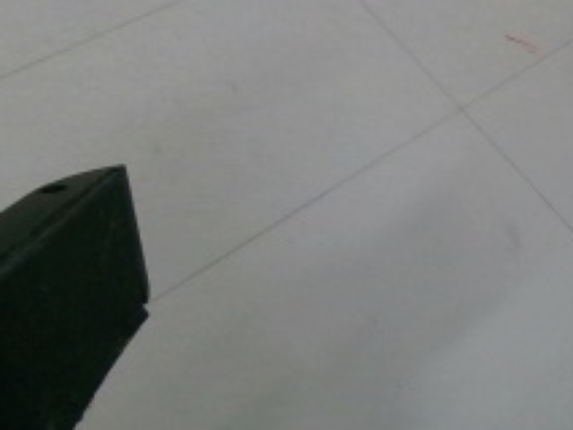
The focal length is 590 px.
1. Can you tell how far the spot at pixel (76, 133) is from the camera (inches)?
7.8 inches
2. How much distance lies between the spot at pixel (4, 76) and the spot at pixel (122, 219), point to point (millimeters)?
145 millimeters
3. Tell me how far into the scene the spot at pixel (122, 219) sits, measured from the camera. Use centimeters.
8.7 centimeters
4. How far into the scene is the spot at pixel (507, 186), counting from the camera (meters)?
0.188 meters
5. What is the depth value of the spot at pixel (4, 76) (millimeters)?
208 millimeters
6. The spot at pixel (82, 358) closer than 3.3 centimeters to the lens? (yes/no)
No
